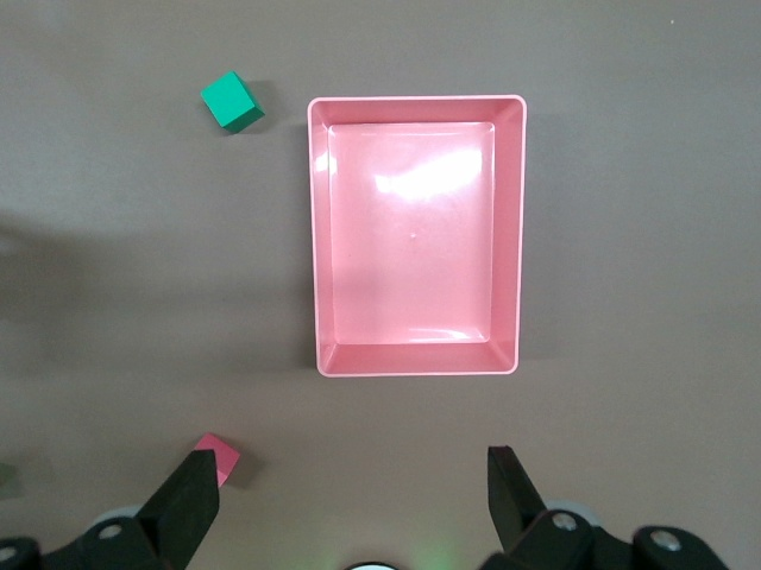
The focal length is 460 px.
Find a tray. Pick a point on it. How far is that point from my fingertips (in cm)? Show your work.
Where the fingertips would meet: pixel (353, 454), depth ≈ 16.4 cm
Tray: pixel (417, 356), depth ≈ 61.4 cm
Ahead = object depth − fingertip depth = 61.4 − 16.4 = 45.0 cm
Right of the fingertips ≈ 5.7 cm
Down from the fingertips ≈ 3.3 cm
Distance = √(ahead² + right² + down²) = √(45.0² + 5.7² + 3.3²) = 45.5 cm
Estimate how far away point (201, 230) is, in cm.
63.1
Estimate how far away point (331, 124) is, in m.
0.600
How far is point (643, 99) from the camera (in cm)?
59.3
